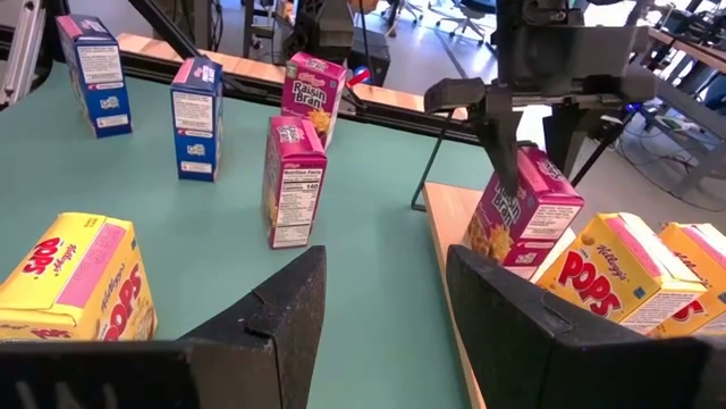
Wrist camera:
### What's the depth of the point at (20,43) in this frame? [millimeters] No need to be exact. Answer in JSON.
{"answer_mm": 484}

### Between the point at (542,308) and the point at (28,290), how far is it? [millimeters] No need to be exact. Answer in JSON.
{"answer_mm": 228}

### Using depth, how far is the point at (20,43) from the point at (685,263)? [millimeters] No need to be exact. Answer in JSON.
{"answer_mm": 780}

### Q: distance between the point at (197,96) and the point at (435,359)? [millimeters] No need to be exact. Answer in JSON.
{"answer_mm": 350}

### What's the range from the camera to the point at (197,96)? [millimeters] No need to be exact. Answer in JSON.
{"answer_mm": 376}

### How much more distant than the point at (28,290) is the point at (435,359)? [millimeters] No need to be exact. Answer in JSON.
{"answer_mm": 164}

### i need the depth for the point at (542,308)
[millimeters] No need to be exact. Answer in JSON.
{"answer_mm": 67}

